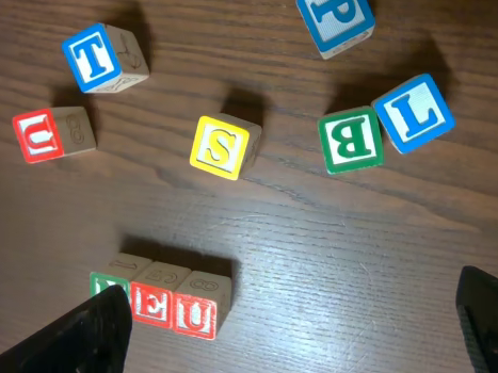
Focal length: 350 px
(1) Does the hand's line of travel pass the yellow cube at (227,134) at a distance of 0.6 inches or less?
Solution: No.
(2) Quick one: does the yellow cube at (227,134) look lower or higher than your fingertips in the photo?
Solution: Higher.
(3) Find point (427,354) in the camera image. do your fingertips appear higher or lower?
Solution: Higher.
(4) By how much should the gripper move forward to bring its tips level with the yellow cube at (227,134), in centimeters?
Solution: 11.1 centimeters.
